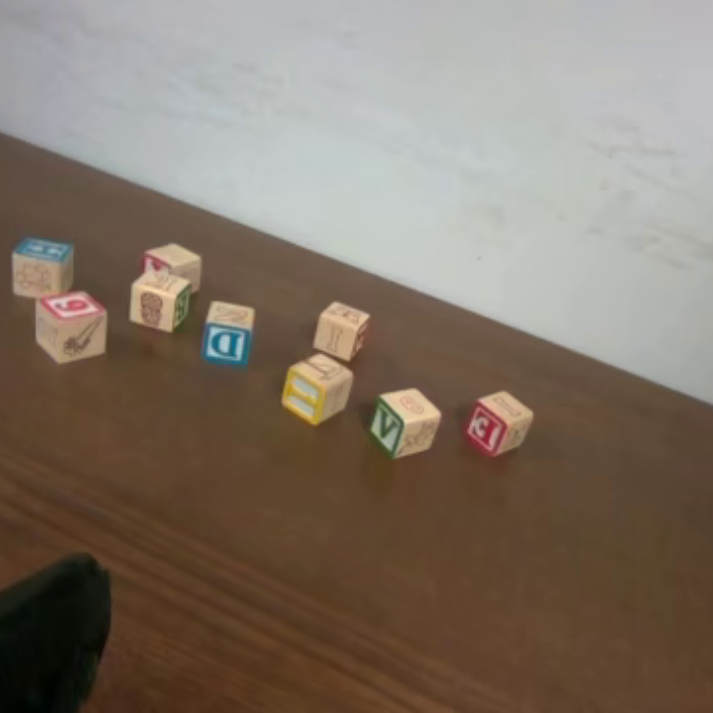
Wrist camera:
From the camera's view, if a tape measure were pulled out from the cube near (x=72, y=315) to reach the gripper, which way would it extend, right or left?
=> right
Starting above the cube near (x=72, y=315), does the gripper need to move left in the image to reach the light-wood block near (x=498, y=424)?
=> no
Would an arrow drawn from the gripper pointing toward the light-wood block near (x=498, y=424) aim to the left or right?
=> right
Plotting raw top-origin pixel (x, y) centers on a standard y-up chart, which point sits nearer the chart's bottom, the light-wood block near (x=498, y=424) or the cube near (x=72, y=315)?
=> the cube
